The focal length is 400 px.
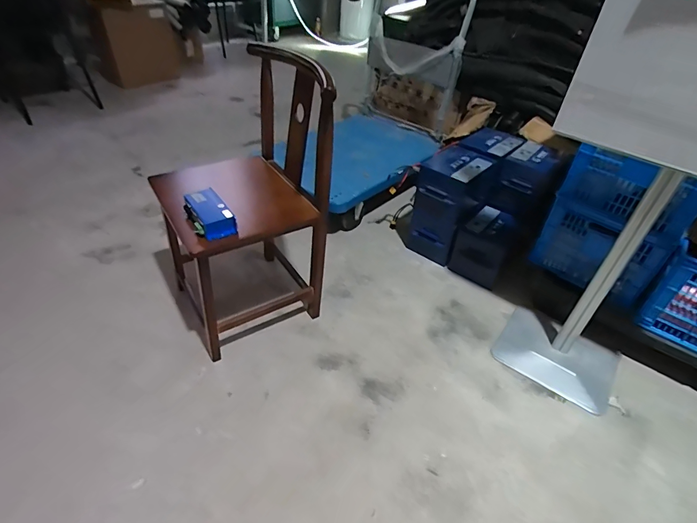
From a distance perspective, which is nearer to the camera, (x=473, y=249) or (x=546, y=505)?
(x=546, y=505)

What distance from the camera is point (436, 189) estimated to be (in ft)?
4.701

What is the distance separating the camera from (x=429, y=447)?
1.012 m

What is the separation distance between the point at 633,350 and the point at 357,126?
1480mm

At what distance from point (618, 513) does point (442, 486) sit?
0.453m

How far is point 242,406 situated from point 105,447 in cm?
34.9

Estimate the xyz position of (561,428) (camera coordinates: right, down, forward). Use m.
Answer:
(0.590, 0.463, 1.111)

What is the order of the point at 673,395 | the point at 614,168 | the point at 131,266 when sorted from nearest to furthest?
the point at 614,168
the point at 673,395
the point at 131,266

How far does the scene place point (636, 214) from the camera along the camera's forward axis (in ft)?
3.075

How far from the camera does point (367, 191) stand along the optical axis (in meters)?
1.621

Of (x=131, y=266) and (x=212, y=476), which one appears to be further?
(x=131, y=266)

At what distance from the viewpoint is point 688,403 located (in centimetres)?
119.4

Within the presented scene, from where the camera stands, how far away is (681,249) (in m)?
1.074

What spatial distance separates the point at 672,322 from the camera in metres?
1.143

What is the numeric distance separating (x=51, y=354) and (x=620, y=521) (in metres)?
1.605

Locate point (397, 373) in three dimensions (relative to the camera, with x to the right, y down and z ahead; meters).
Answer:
(0.143, 0.324, 1.159)

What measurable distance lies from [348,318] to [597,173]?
850 mm

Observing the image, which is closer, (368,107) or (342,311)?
(342,311)

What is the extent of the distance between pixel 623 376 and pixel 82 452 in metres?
1.539

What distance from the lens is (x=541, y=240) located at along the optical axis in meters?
1.327

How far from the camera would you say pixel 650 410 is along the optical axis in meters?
1.157

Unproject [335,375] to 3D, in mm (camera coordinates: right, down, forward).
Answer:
(-36, 329, 1157)

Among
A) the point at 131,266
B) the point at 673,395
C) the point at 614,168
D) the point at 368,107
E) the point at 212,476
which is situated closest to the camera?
the point at 212,476
